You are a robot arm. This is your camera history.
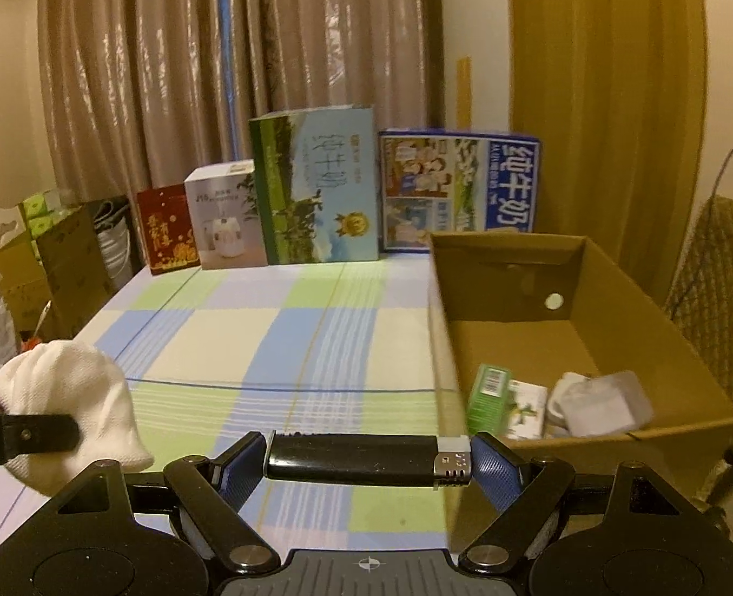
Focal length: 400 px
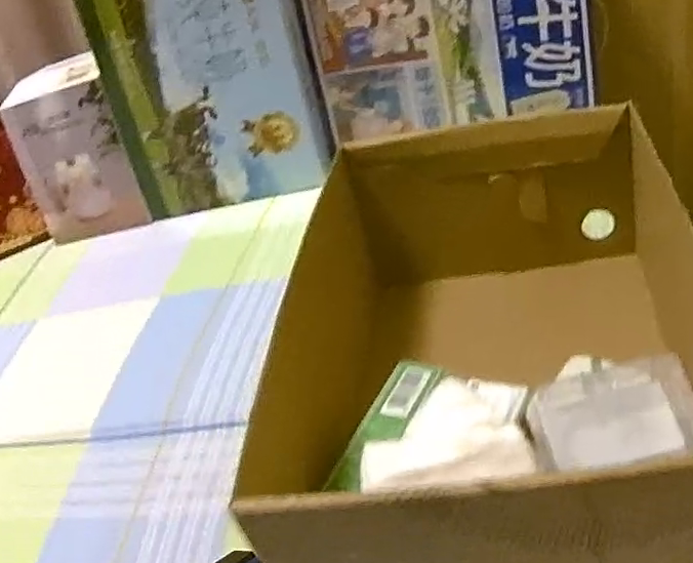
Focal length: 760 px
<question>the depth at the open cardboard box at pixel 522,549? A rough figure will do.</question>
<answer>28cm</answer>
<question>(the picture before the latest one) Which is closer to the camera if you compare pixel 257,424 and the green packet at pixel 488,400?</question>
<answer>the green packet at pixel 488,400</answer>
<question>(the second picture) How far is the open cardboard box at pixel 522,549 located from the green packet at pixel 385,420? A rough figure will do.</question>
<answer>14cm</answer>
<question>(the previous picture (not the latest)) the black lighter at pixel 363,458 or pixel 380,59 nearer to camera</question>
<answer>the black lighter at pixel 363,458</answer>
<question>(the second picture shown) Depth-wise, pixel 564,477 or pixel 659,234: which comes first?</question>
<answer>pixel 564,477</answer>
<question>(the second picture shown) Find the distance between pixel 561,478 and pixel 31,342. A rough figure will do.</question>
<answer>60cm</answer>
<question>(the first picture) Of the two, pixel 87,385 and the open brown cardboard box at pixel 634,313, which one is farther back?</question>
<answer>the open brown cardboard box at pixel 634,313</answer>
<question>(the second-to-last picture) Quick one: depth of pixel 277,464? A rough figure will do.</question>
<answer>12cm</answer>
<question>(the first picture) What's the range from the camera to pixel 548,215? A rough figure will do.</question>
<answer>79cm</answer>
